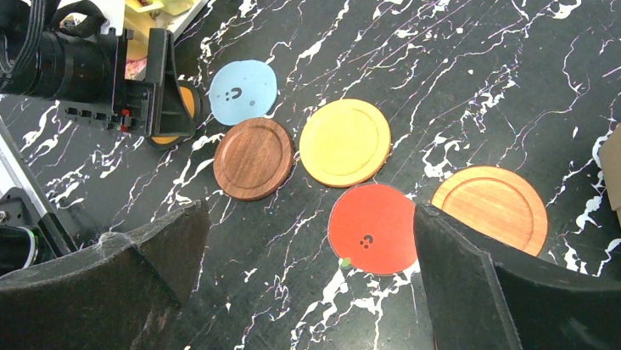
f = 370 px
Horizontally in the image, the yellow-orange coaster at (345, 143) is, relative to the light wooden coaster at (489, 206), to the left.
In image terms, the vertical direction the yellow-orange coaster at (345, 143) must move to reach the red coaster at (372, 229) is down.
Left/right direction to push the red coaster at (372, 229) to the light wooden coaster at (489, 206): right.
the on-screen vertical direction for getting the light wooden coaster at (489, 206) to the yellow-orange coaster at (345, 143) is up
